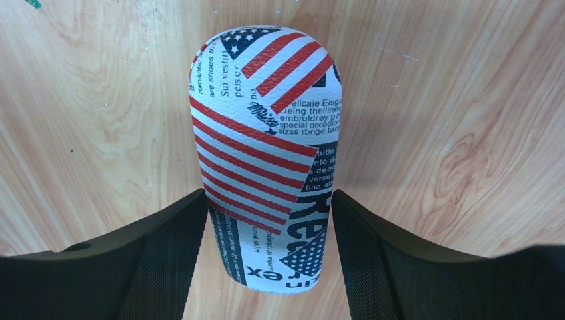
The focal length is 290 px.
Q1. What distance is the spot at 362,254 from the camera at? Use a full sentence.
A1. The range from the camera to the spot at 362,254 is 93 millimetres.

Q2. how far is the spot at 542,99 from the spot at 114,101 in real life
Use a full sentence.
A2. The spot at 114,101 and the spot at 542,99 are 207 millimetres apart.

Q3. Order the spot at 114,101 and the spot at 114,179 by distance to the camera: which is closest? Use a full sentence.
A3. Of the two, the spot at 114,101 and the spot at 114,179, the one nearest the camera is the spot at 114,101.

